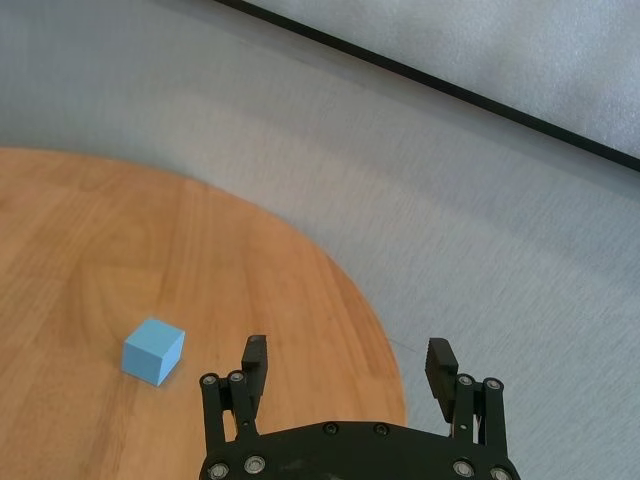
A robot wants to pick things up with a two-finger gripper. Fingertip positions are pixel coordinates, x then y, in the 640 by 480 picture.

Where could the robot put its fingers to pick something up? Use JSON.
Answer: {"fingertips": [[121, 344], [184, 374]]}

